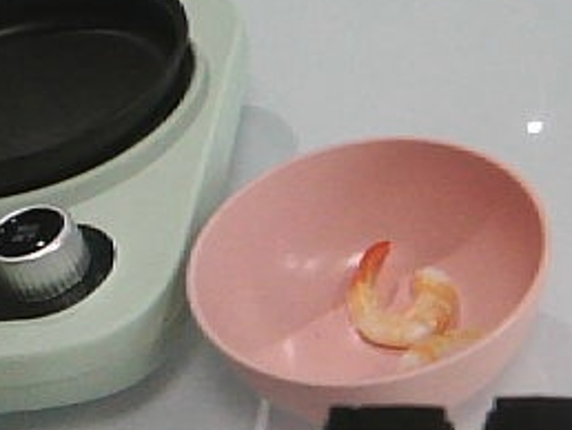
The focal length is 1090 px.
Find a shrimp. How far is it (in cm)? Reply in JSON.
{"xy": [433, 313], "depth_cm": 42.7}
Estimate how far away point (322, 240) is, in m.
0.450
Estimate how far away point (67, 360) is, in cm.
37.8
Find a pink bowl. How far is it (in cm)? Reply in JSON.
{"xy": [276, 258], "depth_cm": 43.8}
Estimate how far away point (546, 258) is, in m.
0.378
